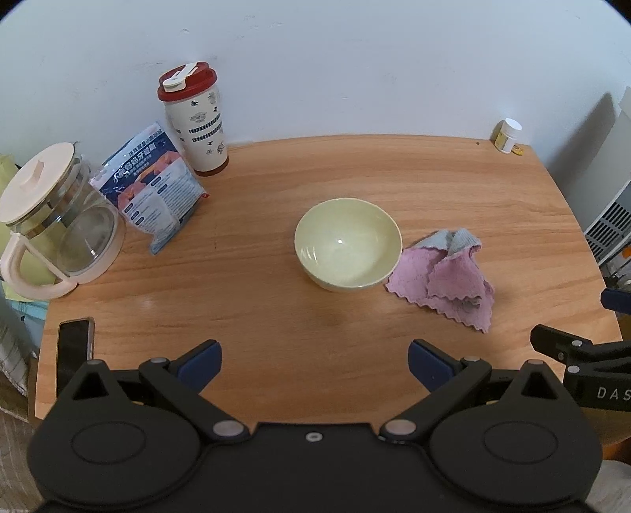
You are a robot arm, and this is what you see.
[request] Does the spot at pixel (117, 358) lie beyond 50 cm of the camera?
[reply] Nope.
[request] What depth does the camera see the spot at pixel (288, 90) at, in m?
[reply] 0.420 m.
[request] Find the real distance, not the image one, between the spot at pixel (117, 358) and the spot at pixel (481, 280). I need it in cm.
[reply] 48.1 cm.
